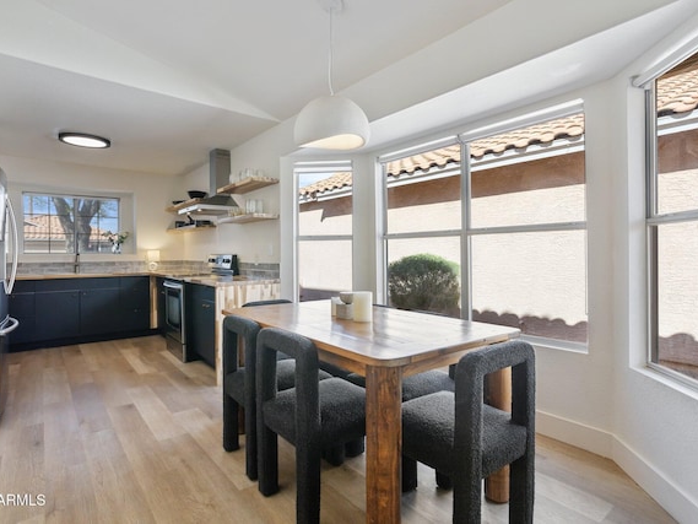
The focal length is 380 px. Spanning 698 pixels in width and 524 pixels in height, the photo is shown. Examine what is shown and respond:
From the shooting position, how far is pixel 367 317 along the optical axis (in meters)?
2.08

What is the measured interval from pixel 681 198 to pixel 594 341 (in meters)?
0.92

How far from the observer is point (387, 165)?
146 inches

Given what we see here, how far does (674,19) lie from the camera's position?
1621 millimetres

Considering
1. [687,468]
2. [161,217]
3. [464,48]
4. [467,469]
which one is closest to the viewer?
[467,469]

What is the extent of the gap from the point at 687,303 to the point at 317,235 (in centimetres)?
296

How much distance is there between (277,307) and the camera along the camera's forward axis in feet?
8.77

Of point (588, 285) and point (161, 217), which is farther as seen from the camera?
point (161, 217)

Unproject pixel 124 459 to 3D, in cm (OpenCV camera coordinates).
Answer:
(-129, 114, 218)

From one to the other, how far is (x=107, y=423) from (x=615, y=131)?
3.74 m

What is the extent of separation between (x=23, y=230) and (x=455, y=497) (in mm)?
6303

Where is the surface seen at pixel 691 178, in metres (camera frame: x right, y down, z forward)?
(1.63, -0.40, 1.79)

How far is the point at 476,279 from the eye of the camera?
2994 mm

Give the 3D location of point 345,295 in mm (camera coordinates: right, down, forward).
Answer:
(-21, 189, 2152)

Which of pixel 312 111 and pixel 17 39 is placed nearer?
pixel 312 111

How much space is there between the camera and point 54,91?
301cm

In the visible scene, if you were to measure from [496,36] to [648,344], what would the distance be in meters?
1.88

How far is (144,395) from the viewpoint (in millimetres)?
3149

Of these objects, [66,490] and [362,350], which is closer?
[362,350]

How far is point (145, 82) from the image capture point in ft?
9.95

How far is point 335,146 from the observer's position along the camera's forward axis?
6.93ft

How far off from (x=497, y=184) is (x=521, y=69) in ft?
2.98

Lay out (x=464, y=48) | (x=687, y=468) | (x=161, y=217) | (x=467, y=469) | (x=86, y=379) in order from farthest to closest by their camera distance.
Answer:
(x=161, y=217) > (x=86, y=379) > (x=464, y=48) > (x=687, y=468) > (x=467, y=469)
